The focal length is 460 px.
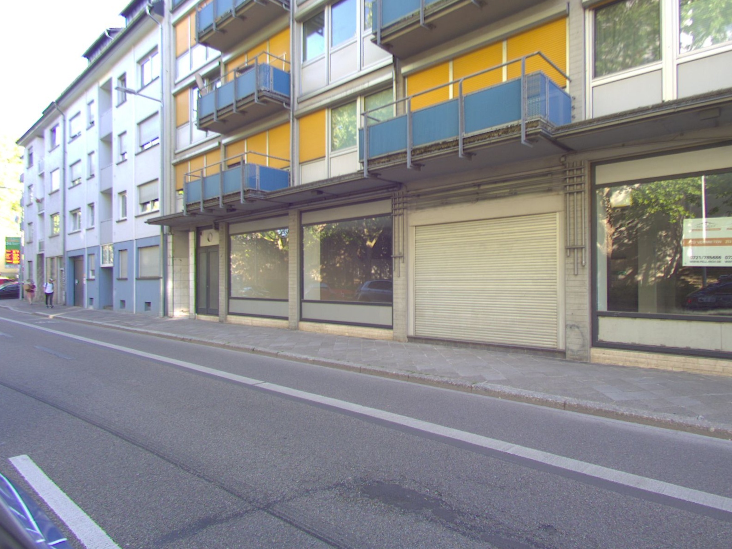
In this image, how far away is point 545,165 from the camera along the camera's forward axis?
8172mm

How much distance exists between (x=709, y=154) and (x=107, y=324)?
1902 centimetres

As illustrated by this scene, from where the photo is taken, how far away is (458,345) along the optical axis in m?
9.48

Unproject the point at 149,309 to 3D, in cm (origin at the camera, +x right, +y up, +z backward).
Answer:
(-952, -147, -2063)

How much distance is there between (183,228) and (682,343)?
16548 mm

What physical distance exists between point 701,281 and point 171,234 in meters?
20.9

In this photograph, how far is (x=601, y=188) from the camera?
25.7ft

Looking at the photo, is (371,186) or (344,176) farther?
(344,176)

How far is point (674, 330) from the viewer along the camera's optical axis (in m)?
6.85

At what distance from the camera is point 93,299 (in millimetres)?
25791

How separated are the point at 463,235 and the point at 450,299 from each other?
1.35 meters

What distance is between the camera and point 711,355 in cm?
654

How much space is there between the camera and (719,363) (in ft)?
21.1

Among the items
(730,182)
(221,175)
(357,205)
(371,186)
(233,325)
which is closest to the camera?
(730,182)

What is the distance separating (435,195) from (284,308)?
20.1 feet

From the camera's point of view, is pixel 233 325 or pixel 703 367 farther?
pixel 233 325

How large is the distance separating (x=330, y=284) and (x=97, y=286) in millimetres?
14269

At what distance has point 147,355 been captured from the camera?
10.3m

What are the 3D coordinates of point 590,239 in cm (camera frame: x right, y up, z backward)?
(381, 58, -765)

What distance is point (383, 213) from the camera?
1102 centimetres

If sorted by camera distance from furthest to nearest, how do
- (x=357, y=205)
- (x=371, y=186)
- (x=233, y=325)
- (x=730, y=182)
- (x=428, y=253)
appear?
(x=233, y=325), (x=357, y=205), (x=371, y=186), (x=428, y=253), (x=730, y=182)

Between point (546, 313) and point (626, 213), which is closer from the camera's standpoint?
point (546, 313)

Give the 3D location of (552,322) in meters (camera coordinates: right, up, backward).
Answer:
(3.37, -0.85, -8.13)
